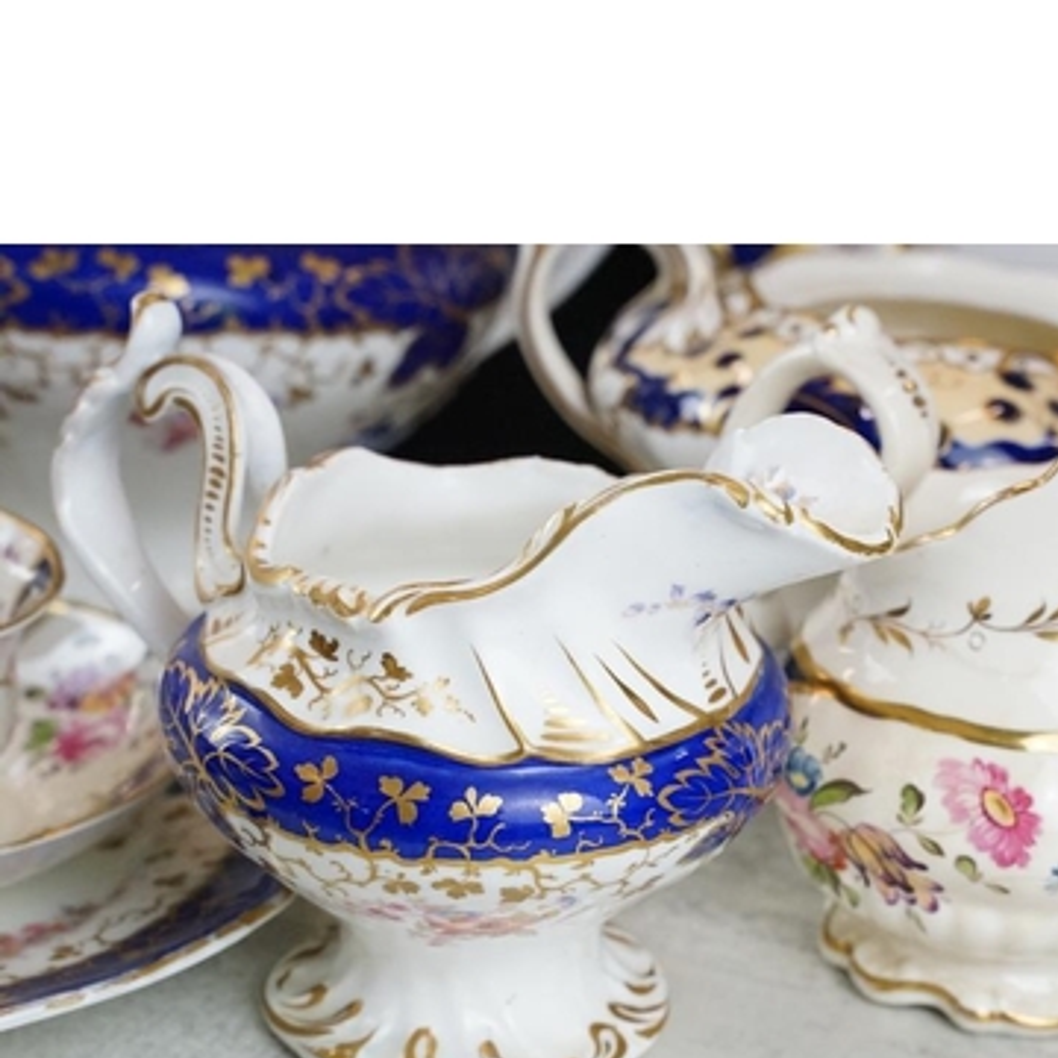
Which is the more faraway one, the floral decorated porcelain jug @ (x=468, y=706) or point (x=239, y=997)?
Point (x=239, y=997).
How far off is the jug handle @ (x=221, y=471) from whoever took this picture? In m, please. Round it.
Around 0.55 m.
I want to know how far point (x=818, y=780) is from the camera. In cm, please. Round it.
Around 57 cm.
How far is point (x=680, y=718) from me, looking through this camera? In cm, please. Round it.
Around 52 cm.
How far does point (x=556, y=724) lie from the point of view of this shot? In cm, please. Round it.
Around 51 cm.
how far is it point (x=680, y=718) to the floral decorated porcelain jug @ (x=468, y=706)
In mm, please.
Around 35 mm.
